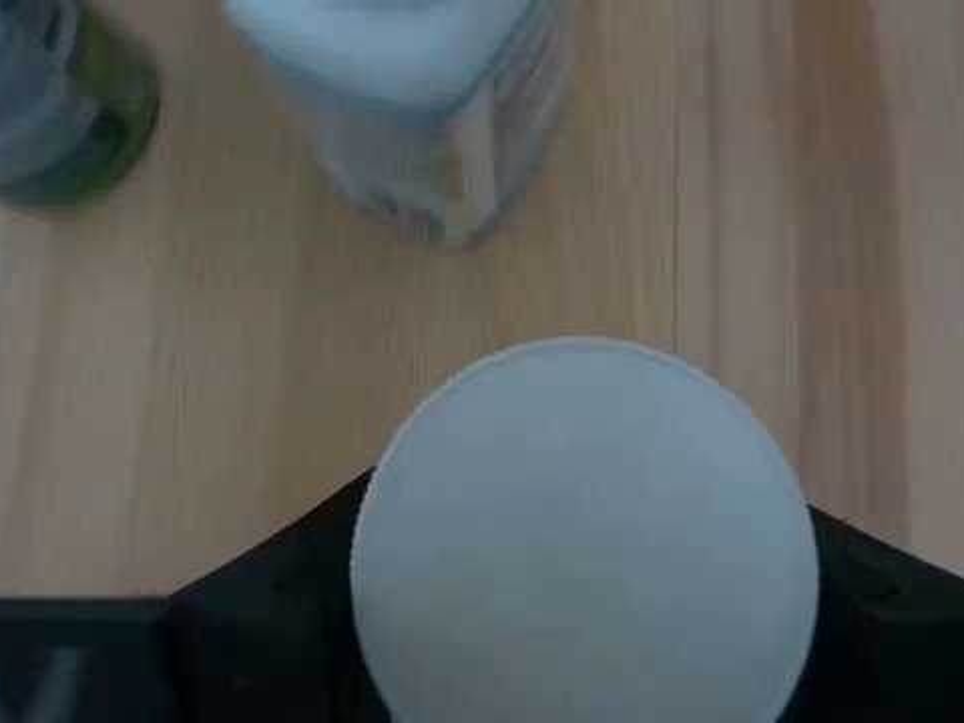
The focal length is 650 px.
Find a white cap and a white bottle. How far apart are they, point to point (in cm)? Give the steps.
White cap: pixel (585, 581), depth ~ 6.0 cm
White bottle: pixel (420, 81), depth ~ 7.9 cm
Gap across the image ~ 5.8 cm
Depth gap = 7.9 - 6.0 = 1.9 cm
Straight-line distance = sqrt(gap across the image**2 + depth gap**2) = sqrt(5.8**2 + 1.9**2) = 6.1 cm
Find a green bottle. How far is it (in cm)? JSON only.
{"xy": [5, 89], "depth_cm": 11.1}
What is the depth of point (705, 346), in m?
0.17
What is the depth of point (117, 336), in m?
0.15
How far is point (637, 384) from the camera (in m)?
0.06
